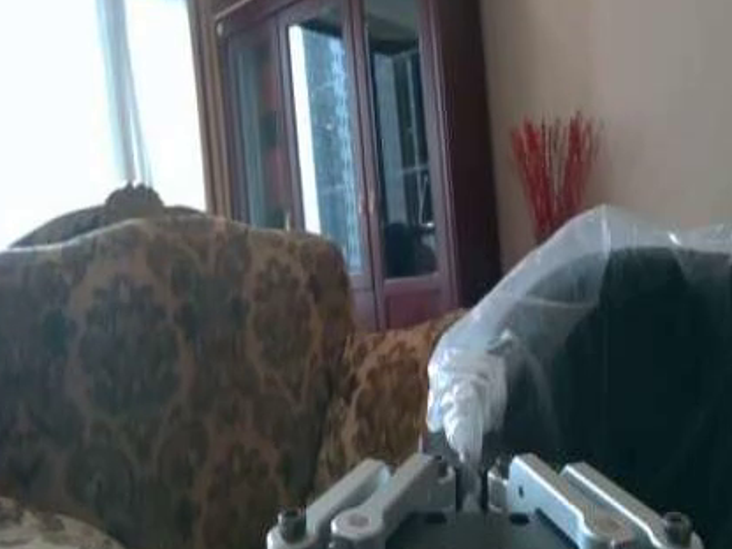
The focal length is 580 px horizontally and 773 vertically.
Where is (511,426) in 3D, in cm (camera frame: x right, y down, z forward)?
(5.2, 4.1, 20.2)

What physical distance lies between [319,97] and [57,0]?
1401mm

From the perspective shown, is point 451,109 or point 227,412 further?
point 451,109

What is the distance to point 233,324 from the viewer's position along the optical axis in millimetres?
1273

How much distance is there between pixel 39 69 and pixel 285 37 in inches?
47.46

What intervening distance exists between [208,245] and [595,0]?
189.1 centimetres

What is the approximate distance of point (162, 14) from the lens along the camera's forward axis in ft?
11.089

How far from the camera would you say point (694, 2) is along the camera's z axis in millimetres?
2088

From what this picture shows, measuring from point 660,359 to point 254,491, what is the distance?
108.3 cm

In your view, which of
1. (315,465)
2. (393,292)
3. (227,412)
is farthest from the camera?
(393,292)

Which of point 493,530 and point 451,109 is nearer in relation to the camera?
point 493,530

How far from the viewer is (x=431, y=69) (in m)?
2.437

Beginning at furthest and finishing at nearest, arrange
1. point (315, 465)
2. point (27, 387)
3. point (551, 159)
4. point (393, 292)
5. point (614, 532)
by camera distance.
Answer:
1. point (393, 292)
2. point (551, 159)
3. point (315, 465)
4. point (27, 387)
5. point (614, 532)

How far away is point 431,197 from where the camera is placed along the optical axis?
2.477 meters

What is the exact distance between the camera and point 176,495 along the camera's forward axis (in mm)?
1102

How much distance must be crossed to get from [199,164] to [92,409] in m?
2.586

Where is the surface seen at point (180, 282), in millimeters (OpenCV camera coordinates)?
(-374, 10, 1216)

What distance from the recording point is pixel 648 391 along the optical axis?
23.2cm

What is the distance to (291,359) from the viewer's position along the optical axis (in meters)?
1.357

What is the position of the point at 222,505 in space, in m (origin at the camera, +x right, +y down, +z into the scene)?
(-0.275, 0.337, 1.161)

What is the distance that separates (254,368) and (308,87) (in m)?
1.928

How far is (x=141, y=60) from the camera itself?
129.23 inches

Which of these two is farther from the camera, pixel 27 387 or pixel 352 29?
pixel 352 29
